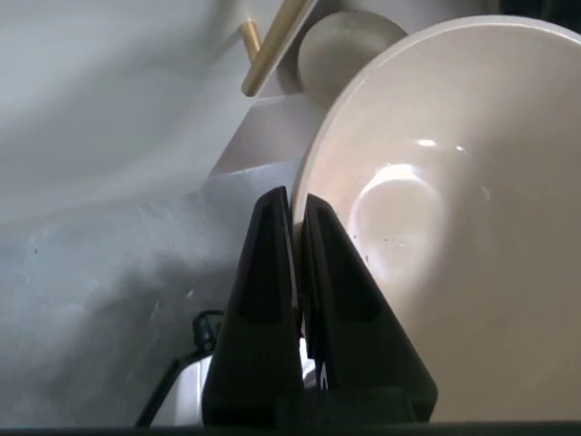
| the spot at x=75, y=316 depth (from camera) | 66.1 centimeters |
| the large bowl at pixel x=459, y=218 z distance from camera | 19.3 centimeters |
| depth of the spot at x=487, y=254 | 19.1 centimeters |
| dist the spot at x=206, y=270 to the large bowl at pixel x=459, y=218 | 62.6 centimeters |
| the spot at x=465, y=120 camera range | 17.7 centimeters |
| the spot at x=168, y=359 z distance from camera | 72.1 centimeters |
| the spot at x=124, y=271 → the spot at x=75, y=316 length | 11.0 centimeters |
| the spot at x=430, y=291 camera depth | 18.9 centimeters |
